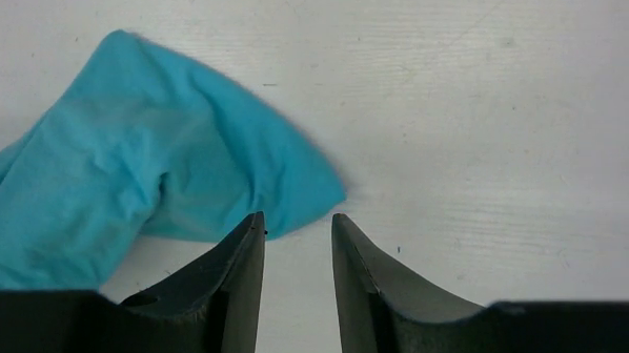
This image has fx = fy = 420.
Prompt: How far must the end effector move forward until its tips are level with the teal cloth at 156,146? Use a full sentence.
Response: The approach depth from the fingertips to the teal cloth at 156,146 is about 9.4 cm.

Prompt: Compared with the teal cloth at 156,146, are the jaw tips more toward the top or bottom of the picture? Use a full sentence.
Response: The jaw tips are nearer the bottom of the picture than the teal cloth at 156,146.

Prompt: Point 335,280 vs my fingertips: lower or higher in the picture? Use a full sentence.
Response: Point 335,280 is lower in the picture.

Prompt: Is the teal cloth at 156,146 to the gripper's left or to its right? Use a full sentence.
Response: The teal cloth at 156,146 is positioned to the gripper's left.

